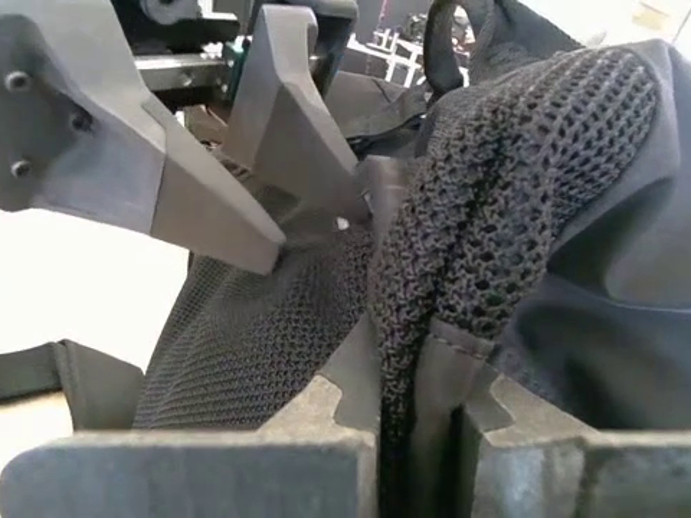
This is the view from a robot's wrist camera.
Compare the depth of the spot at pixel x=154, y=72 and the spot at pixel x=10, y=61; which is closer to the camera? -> The spot at pixel x=10, y=61
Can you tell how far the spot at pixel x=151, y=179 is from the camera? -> 12.4 centimeters
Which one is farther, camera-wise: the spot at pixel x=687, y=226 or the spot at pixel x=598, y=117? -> The spot at pixel x=687, y=226
